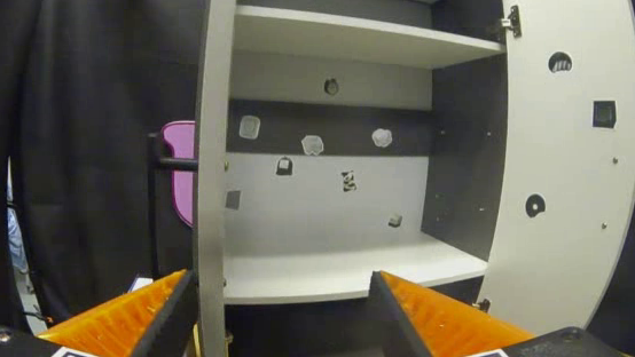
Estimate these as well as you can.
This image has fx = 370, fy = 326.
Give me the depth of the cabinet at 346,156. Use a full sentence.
The distance from the camera to the cabinet at 346,156 is 761 mm.
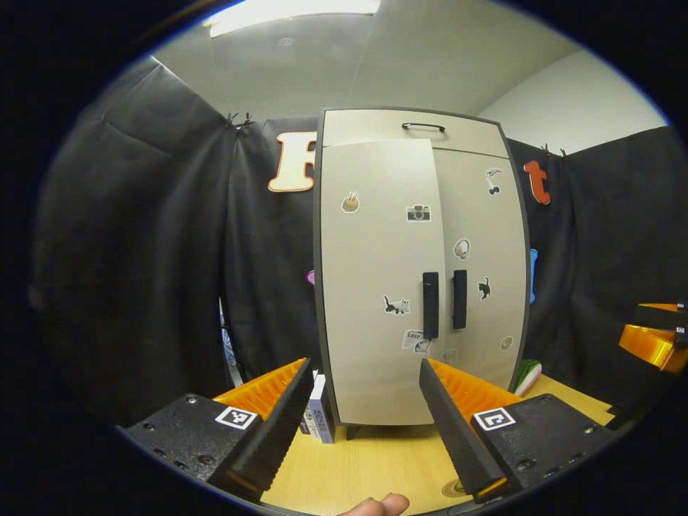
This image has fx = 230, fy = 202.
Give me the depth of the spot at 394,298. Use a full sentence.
The distance from the camera to the spot at 394,298 is 408 mm.
